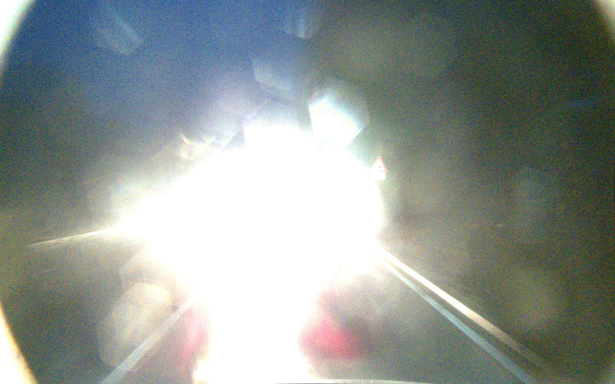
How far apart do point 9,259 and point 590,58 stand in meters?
14.7

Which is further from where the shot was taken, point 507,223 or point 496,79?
point 496,79

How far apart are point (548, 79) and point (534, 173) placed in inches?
98.3

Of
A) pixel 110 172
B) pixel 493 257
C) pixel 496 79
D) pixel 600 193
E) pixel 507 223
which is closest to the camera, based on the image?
pixel 600 193

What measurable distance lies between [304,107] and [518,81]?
31.7 m

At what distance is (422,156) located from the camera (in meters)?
24.1

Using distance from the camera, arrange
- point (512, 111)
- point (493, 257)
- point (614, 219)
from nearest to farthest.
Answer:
1. point (614, 219)
2. point (493, 257)
3. point (512, 111)

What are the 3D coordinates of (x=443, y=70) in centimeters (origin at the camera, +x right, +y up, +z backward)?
(576, 495, -2267)

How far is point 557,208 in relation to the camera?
36.7ft

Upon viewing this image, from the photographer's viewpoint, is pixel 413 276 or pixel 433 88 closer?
pixel 413 276

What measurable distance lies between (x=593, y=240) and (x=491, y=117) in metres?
7.54

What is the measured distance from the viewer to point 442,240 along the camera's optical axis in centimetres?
1474

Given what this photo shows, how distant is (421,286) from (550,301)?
6.61 feet

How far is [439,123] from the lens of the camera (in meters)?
23.0

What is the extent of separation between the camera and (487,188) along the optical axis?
15735 mm

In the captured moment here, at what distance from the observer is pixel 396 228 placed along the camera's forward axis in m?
20.6

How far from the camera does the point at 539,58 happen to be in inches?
455

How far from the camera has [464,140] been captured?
17571 mm

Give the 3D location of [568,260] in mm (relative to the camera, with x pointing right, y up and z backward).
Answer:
(4187, -1117, -8465)

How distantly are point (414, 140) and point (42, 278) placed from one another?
699 inches

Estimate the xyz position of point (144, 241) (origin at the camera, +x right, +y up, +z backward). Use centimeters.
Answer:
(-532, -160, -1641)

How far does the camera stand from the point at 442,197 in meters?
20.6

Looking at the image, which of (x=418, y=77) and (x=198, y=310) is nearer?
(x=198, y=310)
